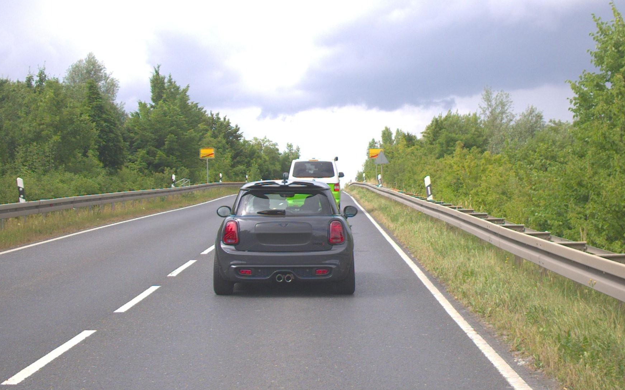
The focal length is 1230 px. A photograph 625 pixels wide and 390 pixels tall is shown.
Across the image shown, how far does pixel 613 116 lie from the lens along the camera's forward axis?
1902 centimetres

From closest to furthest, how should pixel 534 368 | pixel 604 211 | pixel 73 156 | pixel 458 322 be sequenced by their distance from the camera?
pixel 534 368 < pixel 458 322 < pixel 604 211 < pixel 73 156

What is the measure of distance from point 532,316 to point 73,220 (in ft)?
66.4

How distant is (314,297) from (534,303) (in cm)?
312

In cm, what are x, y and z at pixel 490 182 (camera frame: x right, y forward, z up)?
(594, 4098, 41)

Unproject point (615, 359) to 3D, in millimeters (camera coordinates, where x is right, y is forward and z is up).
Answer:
(2174, 8827, -1175)

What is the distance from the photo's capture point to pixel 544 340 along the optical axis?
10.2 meters

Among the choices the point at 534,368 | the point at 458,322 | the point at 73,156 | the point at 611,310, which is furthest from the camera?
the point at 73,156

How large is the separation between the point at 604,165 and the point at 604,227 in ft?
3.29

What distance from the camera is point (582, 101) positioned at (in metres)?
22.2

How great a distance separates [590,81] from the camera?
22.7m

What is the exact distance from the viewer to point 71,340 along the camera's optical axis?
11103 mm

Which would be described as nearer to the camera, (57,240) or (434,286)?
(434,286)

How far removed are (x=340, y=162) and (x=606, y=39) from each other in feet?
67.3

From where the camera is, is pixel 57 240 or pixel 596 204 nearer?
pixel 596 204

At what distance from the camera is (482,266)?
55.6 ft

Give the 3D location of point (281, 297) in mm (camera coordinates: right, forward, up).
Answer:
(-378, 14921, -1239)

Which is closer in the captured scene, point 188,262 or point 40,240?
point 188,262

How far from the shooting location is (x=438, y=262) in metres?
19.7

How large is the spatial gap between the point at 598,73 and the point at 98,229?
1365 centimetres

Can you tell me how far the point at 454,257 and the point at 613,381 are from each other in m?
10.9

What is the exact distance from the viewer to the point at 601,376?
8.33 meters

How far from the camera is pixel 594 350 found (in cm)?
931
